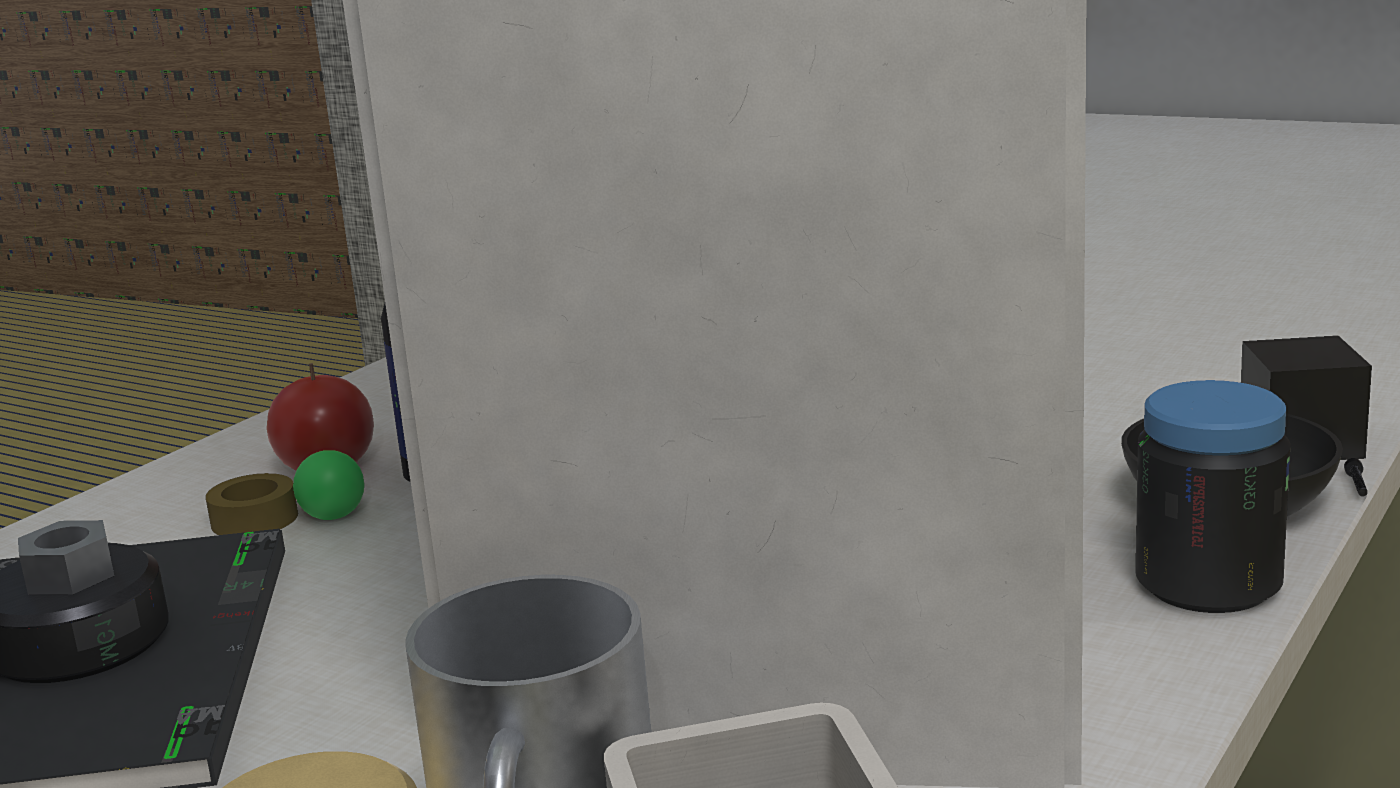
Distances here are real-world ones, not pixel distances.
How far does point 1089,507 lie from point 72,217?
4500mm

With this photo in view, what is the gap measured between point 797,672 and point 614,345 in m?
0.15

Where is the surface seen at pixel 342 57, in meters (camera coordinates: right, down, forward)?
(-0.524, -0.494, 2.436)

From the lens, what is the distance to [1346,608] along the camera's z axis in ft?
6.39

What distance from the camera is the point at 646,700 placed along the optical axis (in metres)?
0.58

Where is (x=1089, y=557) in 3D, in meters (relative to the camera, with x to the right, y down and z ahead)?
(0.196, 0.082, 0.837)

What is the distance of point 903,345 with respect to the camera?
0.60 metres

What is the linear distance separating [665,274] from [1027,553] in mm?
169

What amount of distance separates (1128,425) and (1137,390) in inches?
2.45

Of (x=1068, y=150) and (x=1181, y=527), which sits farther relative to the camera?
(x=1181, y=527)

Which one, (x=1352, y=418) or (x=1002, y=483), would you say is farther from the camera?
(x=1352, y=418)

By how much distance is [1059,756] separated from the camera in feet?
2.11

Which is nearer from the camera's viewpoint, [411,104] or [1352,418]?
[411,104]

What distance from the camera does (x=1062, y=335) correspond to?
1.921 feet

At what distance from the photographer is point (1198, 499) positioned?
0.75 metres

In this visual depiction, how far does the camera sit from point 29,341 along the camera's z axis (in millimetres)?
4538

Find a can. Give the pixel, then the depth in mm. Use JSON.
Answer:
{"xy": [81, 621], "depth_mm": 752}

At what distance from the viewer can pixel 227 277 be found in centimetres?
467.6

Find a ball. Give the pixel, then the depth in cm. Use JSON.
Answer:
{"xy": [328, 485], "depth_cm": 93.0}
